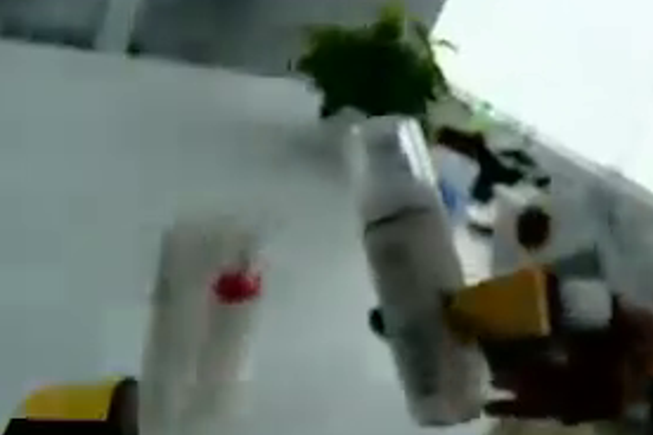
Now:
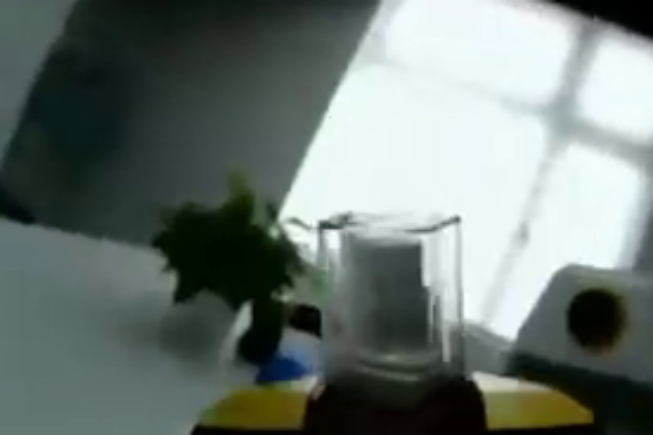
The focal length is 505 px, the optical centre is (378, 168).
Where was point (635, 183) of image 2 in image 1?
out of view
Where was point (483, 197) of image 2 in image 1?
[625, 45]
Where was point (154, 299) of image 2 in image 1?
[299, 116]
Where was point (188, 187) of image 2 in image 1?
[331, 26]
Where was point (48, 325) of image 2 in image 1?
[191, 141]
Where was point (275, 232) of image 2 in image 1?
[423, 52]
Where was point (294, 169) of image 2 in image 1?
[439, 5]
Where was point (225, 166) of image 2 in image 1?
[370, 4]
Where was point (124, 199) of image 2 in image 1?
[266, 42]
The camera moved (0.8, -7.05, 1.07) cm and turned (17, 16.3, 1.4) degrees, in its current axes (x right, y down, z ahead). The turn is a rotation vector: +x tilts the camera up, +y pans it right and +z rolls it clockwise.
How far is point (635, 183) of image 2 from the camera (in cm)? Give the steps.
Same point in image 1: out of view, so can't triangulate
Depth ≈ 224.9 cm
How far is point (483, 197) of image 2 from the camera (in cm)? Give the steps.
Same point in image 1: (625, 45)
Lens distortion: too large to triangulate
Depth ≈ 240.1 cm
